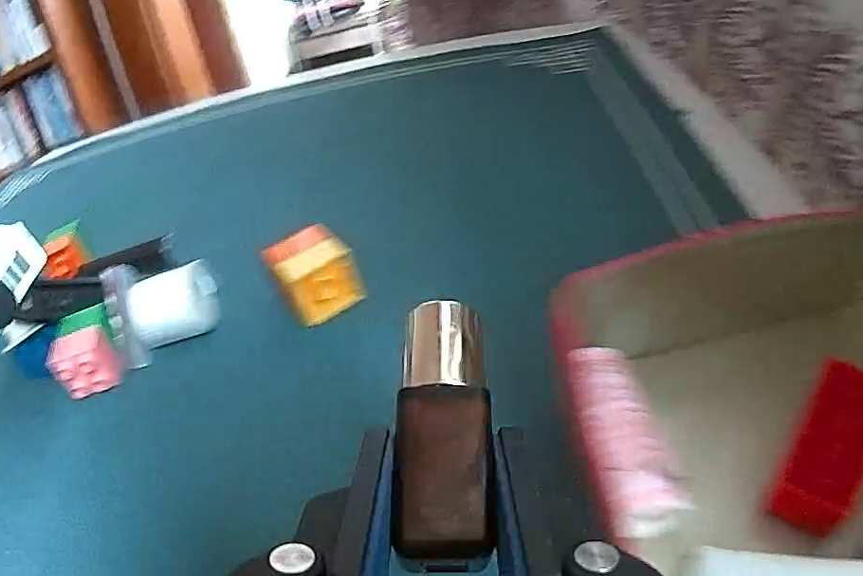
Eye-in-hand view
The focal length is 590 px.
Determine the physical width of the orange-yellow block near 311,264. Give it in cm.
3.9 centimeters.
